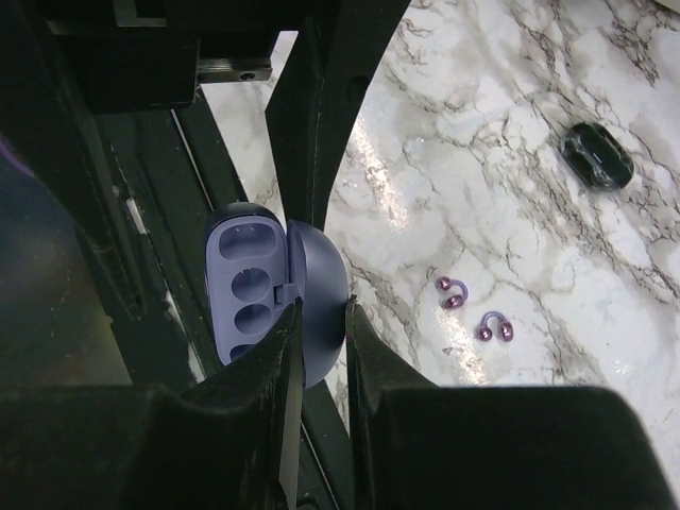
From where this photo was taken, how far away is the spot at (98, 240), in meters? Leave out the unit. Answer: 0.123
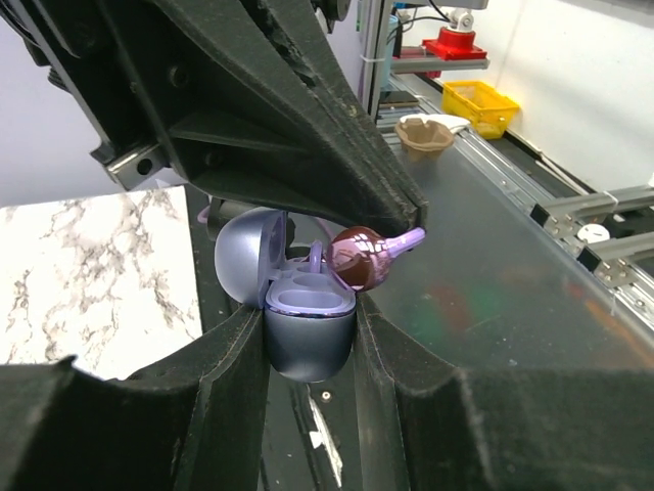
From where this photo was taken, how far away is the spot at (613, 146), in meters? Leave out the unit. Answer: 2.070
